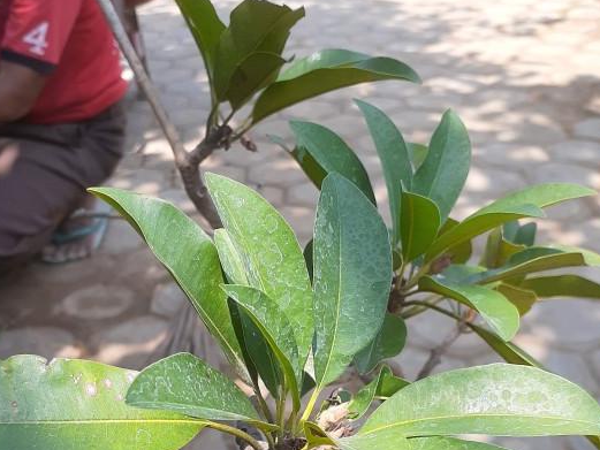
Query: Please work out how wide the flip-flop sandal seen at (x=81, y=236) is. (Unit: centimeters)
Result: 9 centimeters
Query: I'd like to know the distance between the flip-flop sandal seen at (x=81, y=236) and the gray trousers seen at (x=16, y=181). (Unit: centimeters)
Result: 28 centimeters
